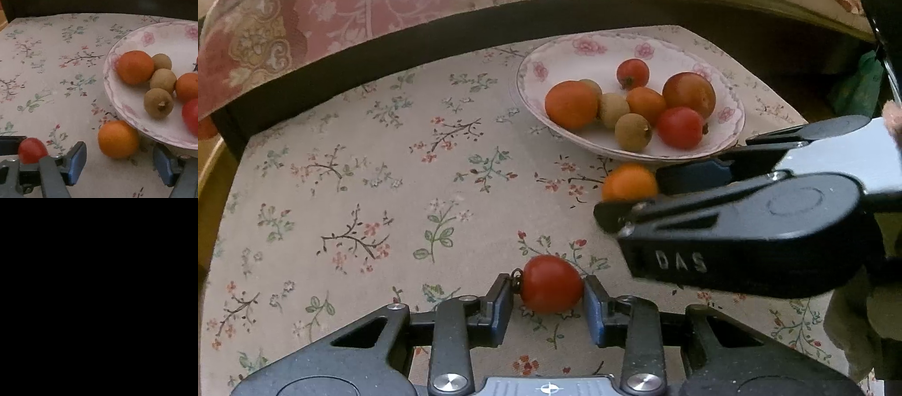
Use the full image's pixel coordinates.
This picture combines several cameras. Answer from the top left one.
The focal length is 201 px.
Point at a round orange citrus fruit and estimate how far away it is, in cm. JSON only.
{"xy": [117, 138], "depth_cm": 15.2}
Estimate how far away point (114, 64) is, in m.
0.206
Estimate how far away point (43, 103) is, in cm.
21.6
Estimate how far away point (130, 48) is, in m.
0.229
